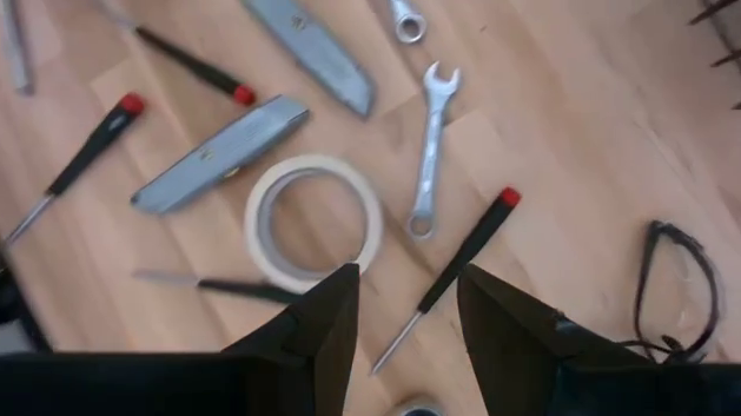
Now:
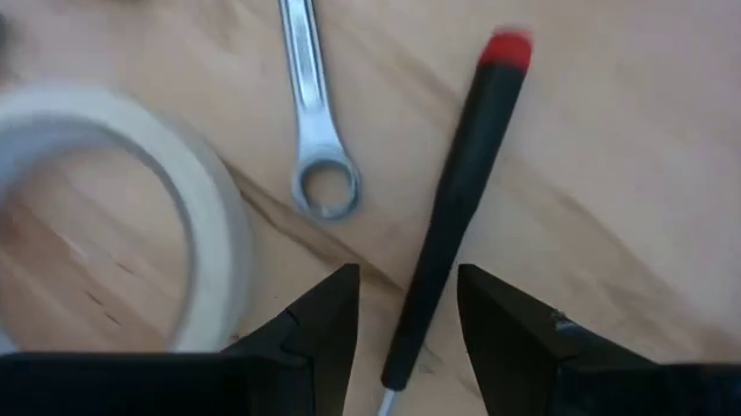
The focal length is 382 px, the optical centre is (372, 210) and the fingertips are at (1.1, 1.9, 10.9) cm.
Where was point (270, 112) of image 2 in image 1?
[406, 187]
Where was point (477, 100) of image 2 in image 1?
[489, 214]
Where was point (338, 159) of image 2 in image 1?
[428, 217]
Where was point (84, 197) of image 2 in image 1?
[320, 199]
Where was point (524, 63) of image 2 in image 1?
[514, 204]
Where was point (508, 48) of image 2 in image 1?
[509, 197]
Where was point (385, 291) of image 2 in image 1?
[429, 274]
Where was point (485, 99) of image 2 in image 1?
[494, 213]
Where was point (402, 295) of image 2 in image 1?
[435, 278]
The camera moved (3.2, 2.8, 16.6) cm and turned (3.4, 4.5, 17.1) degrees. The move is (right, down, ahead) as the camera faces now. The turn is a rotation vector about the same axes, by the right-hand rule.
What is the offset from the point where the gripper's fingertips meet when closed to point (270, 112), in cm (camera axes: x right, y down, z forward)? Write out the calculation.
In image 1: (406, 187)
Lens distortion: small
With the camera's turn undone = (406, 187) rotated by (-3.4, -4.5, -17.1) degrees = (371, 205)
Shift in x = 371 - 270 = 101 px
Pixels from centre = 371 - 372 = -1 px
Depth = (focal length * move right - pixels from centre * move ahead) / shift = (382 * 3.2 - (-1) * 16.6) / 101 = (1222.4 - (-16.6)) / 101 = 1239 / 101 = 12.3 cm
Right of the camera = (x - centre x) * depth / focal length = (270 - 372) * 12.3 / 382 = -3.3 cm
Down from the camera = (y - centre y) * depth / focal length = (112 - 210) * 12.3 / 382 = -3.2 cm
Offset = (right, down, depth) - fingertips = (-3.3, -3.2, 12.3) - (1.1, 1.9, 10.9) = (-4.4, -5.1, 1.4) cm
Is that point where the fingertips would close? no
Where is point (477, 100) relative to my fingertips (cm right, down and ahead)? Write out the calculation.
In image 1: (489, 214)
Lens distortion: small
With the camera's turn undone = (489, 214) rotated by (-3.4, -4.5, -17.1) degrees = (457, 207)
Shift in y = 207 - 100 = 107 px
Pixels from centre = 207 - 210 = -3 px
Depth = (focal length * move down - pixels from centre * move ahead) / shift = (382 * 2.8 - (-3) * 16.6) / 107 = (1069.6 - (-49.8)) / 107 = 1119.4 / 107 = 10.5 cm
Right of the camera = (x - centre x) * depth / focal length = (477 - 372) * 10.5 / 382 = 2.9 cm
Down from the camera = (y - centre y) * depth / focal length = (100 - 210) * 10.5 / 382 = -3.0 cm
Offset = (right, down, depth) - fingertips = (2.9, -3.0, 10.5) - (1.1, 1.9, 10.9) = (1.8, -4.9, -0.4) cm
Is that point where the fingertips would close? no
